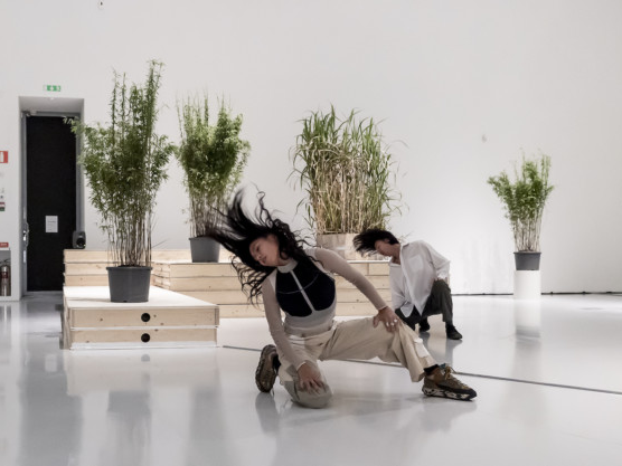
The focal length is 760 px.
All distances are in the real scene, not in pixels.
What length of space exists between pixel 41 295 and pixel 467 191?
553 centimetres

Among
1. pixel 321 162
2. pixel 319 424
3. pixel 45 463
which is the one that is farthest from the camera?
pixel 321 162

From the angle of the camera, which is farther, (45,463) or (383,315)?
(383,315)

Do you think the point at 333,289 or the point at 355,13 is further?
the point at 355,13

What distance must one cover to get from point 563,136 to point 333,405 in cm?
816

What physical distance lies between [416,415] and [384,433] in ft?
1.02

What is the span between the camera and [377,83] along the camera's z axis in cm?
963

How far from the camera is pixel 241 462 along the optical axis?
2.17 meters

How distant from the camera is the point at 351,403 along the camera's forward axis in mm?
3006

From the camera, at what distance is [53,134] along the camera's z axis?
9847 millimetres

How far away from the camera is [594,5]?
10.4m

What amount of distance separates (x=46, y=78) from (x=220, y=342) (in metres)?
5.04

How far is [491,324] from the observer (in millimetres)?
6141

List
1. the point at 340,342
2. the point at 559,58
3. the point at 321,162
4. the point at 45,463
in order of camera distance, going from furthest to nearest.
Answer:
the point at 559,58, the point at 321,162, the point at 340,342, the point at 45,463

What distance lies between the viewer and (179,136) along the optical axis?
8.91 meters

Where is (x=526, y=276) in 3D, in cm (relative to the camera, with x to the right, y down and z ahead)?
(257, 52, 914)

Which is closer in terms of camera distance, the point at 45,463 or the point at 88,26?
the point at 45,463

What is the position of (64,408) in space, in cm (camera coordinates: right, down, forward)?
(-94, 67, 290)

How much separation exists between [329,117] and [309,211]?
134cm

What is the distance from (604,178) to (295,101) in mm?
4342

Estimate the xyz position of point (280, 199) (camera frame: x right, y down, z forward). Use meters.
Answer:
(-0.37, -0.41, 9.23)

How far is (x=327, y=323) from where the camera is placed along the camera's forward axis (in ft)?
10.4

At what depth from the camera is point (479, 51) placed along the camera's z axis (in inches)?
392
